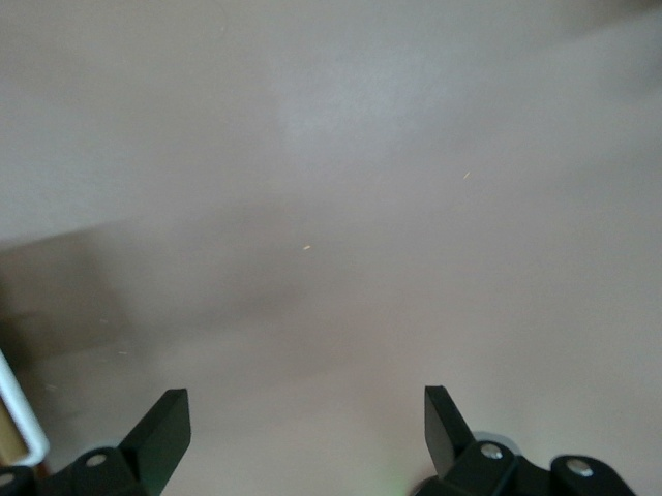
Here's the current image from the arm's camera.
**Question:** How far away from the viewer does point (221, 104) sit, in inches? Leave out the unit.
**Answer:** 20.2

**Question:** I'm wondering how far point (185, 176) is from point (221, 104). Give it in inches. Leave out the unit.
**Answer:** 4.1

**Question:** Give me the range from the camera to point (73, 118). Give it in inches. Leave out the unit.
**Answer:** 20.0

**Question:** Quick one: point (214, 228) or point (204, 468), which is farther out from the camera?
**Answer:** point (204, 468)

